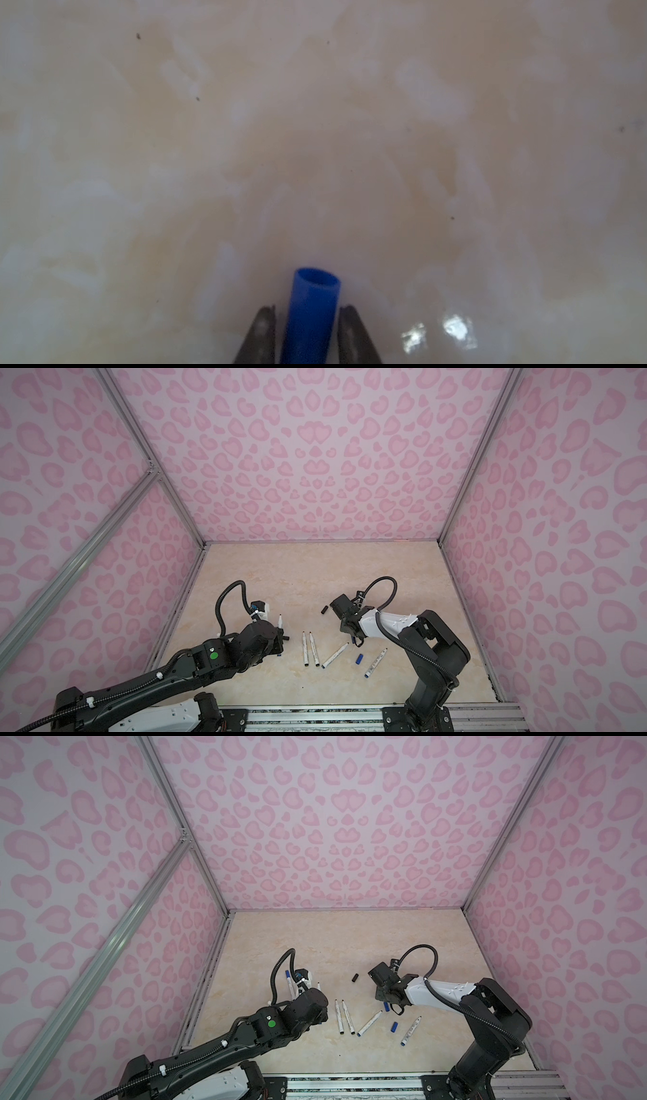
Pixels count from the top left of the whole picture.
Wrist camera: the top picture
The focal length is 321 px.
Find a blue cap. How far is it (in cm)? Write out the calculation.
Position in the image: (309, 341)
Edges: (284, 338), (329, 346)
Apparent size = sqrt((329 - 284)^2 + (346 - 338)^2) = 46 px
Physical size ≈ 1.3 cm
Depth = focal length * physical size / apparent size = 321 * 1.3 / 46 = 9.1 cm
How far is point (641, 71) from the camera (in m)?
0.104
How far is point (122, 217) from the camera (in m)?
0.102
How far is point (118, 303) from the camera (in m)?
0.101
